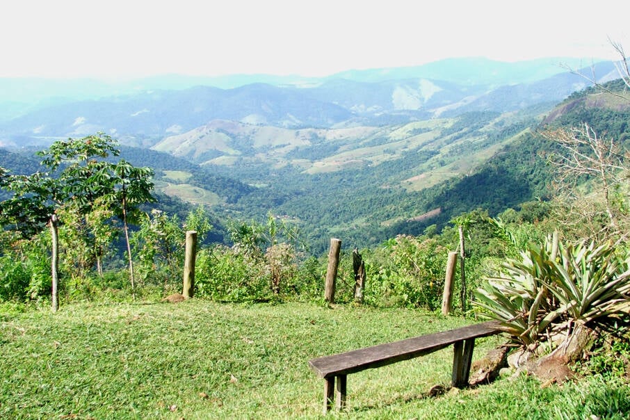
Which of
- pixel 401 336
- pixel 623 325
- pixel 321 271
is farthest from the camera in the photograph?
pixel 321 271

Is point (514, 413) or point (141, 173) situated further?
point (141, 173)

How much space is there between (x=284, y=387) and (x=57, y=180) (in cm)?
637

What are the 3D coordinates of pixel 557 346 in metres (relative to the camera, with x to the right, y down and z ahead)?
(2.10, 1.19, 3.65)

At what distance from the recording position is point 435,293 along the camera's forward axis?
29.0ft

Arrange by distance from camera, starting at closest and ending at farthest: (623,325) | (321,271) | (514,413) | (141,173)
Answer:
(514,413) < (623,325) < (141,173) < (321,271)

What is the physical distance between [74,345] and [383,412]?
3774 mm

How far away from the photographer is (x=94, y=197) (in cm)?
871

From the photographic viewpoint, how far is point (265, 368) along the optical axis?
5004 mm

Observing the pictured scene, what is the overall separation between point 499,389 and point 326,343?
115 inches

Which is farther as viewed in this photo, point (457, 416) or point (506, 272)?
point (506, 272)

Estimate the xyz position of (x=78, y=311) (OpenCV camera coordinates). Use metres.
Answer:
(-3.59, 1.55, 6.39)

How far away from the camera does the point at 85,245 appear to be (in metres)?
8.56

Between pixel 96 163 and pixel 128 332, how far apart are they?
15.1ft

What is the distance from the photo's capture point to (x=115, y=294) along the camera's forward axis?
27.0 ft

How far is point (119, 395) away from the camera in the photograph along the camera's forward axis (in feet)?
13.5

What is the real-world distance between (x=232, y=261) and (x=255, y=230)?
4.44 ft

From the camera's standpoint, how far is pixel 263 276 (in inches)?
342

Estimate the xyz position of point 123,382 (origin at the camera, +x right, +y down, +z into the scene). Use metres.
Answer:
(-1.98, 1.79, 4.34)

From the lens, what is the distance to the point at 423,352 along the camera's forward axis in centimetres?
370

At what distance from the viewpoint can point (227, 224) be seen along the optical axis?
10977 mm

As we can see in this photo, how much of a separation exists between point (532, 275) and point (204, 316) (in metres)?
4.46

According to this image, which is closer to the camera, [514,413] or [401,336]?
[514,413]
